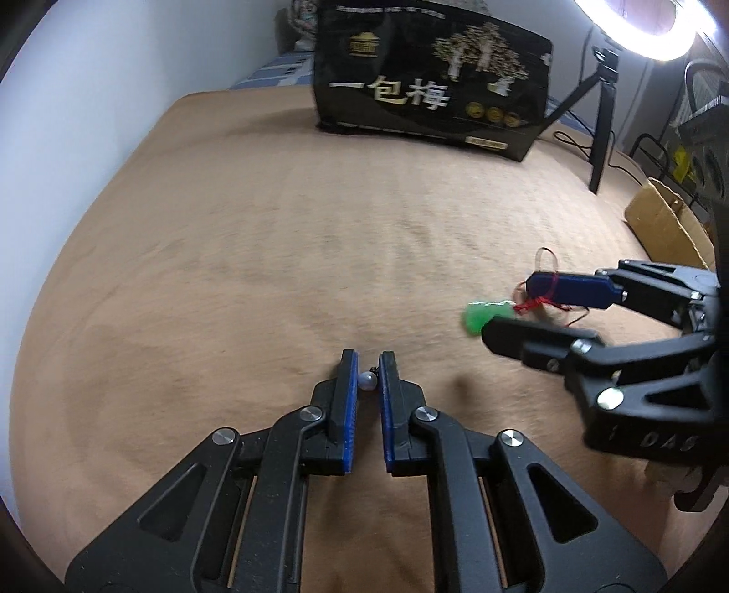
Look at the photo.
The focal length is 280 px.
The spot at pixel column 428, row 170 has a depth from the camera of 8.5 in.
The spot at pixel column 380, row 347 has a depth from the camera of 5.0 in.
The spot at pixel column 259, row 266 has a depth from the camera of 5.9 in.
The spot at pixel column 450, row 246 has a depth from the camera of 6.6 in.
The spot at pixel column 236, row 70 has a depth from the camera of 18.2 in.
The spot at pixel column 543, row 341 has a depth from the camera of 3.6 in.
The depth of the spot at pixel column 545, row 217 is 7.7 in.
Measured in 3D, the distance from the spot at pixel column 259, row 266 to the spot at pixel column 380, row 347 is 3.2 in.
